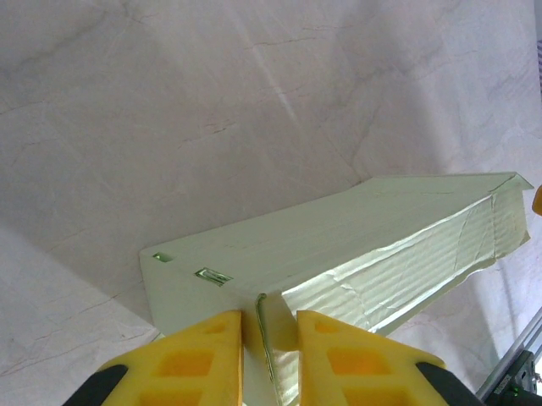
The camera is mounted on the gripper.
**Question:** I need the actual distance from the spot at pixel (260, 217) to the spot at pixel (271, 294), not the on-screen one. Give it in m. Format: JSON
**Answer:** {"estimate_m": 0.115}

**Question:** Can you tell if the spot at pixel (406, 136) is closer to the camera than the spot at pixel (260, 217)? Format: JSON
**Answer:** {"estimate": false}

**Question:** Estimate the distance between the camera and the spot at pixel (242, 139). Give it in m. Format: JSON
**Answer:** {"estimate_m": 0.198}

